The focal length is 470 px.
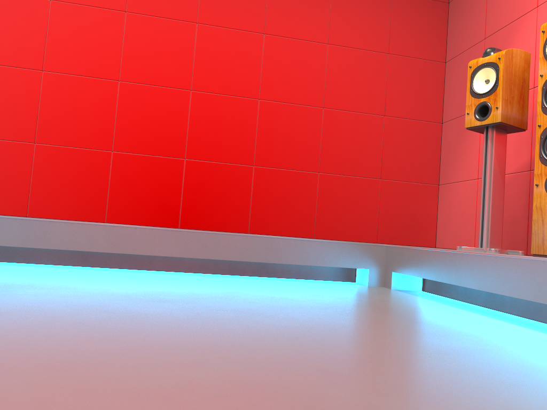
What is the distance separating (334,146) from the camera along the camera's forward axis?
11.9 feet

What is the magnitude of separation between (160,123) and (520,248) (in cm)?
249

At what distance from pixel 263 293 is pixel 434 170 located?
2258 millimetres

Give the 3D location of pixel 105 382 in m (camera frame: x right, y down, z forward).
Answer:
(-0.28, 0.29, 0.78)

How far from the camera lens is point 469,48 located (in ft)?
11.6

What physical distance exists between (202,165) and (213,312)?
2.02 m

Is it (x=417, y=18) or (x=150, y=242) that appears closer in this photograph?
(x=150, y=242)

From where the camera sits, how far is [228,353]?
40.1 inches

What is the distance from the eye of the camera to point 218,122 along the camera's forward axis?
3448 mm

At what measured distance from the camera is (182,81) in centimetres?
341

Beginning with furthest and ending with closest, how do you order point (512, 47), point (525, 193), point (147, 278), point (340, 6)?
point (340, 6) > point (512, 47) > point (525, 193) > point (147, 278)

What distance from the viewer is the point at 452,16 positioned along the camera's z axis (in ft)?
12.5

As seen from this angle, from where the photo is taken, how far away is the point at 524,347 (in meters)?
1.33

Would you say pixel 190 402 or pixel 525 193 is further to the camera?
pixel 525 193

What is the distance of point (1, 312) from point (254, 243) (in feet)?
4.98

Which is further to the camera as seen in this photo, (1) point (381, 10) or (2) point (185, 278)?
(1) point (381, 10)

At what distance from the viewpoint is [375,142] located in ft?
12.1

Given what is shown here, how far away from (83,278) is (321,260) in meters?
1.28

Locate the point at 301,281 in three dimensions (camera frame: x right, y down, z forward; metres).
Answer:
(0.16, 0.45, 2.79)

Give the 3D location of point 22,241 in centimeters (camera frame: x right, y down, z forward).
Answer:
(-128, 18, 242)

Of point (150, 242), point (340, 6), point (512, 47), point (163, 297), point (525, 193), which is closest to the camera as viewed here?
point (163, 297)

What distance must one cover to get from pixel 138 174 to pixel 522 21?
8.89 ft

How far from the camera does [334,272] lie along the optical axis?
2948 millimetres
